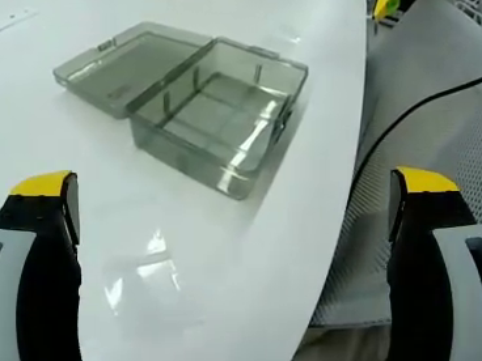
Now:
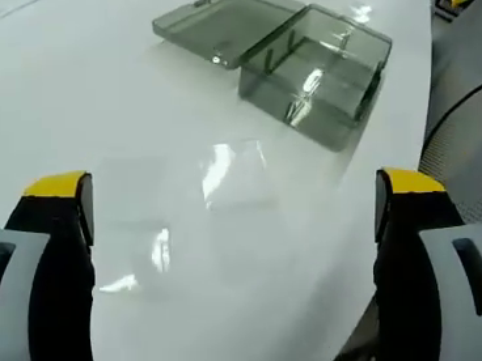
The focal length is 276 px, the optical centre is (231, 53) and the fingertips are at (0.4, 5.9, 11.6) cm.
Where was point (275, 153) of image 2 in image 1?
[173, 207]
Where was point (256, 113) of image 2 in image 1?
[152, 163]
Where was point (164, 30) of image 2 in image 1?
[64, 80]
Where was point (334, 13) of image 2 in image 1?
[242, 45]
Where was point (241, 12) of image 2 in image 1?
[147, 52]
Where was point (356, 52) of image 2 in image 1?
[269, 85]
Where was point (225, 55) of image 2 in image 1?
[118, 104]
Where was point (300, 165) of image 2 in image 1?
[200, 218]
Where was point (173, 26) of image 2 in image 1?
[73, 75]
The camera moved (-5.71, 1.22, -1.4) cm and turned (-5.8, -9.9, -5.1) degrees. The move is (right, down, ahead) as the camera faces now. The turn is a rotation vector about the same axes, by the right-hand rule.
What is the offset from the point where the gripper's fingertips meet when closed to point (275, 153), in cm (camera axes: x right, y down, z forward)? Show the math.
Match in image 1: (173, 207)
Lens distortion: too large to triangulate
Depth ≈ 21.2 cm
Right of the camera ≈ 3.6 cm
Down from the camera ≈ 8.1 cm
From the fingertips = (right, down, depth) − fingertips = (3.6, 8.1, 21.2) − (0.4, 5.9, 11.6) = (3.2, 2.2, 9.6) cm
Between the fingers? no
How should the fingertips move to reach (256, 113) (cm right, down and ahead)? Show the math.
Match in image 1: (152, 163)
Lens distortion: too large to triangulate
Depth ≈ 24.6 cm
Right of the camera = (x − centre x) × depth / focal length = (256 − 231) × 24.6 / 276 = 2.2 cm
Down from the camera = (y − centre y) × depth / focal length = (113 − 53) × 24.6 / 276 = 5.3 cm
From the fingertips = (right, down, depth) − fingertips = (2.2, 5.3, 24.6) − (0.4, 5.9, 11.6) = (1.8, -0.6, 13.0) cm
Between the fingers? no
